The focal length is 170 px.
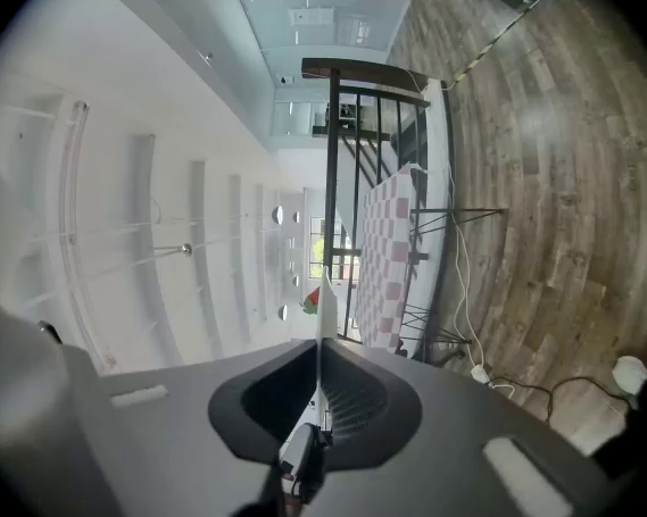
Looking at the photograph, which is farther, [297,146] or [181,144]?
[297,146]

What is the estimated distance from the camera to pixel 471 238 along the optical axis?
1.085m

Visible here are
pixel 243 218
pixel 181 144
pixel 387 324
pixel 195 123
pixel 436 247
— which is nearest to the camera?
pixel 387 324

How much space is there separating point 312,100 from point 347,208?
3.355 metres

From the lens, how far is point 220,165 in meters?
3.816

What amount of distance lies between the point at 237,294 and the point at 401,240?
19.550 ft

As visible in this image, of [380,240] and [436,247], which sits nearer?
[380,240]

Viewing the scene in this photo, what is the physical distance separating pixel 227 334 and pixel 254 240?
360.1 cm

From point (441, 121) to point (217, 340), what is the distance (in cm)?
639.9

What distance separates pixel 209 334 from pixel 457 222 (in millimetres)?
5586

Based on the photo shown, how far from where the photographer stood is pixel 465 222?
3.698 feet

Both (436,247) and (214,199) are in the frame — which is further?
(214,199)

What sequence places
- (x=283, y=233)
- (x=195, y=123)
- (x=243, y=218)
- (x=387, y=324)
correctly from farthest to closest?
(x=283, y=233) > (x=243, y=218) > (x=195, y=123) > (x=387, y=324)

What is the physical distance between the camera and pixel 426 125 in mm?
1371

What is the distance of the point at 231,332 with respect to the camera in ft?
16.271

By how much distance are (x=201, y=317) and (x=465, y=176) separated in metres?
5.465

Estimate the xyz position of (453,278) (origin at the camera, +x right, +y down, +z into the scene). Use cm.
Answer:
(112.0, 17.5, 128.0)

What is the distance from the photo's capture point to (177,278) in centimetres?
298.4

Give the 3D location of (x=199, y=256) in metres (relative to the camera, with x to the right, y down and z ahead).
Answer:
(-3.035, -0.061, 3.703)

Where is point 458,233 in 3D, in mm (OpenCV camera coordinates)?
(1126, -211, 1215)

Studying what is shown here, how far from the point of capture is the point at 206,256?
382.2 cm

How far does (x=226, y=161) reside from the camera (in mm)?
3666

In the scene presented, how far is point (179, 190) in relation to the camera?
113.97 inches
